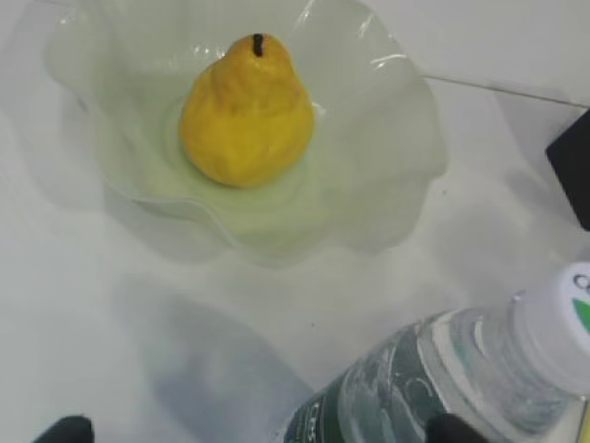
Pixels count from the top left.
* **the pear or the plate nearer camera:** The pear
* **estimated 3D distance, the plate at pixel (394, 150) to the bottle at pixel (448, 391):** 231 mm
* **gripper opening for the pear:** 70 mm
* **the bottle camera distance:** 197 mm
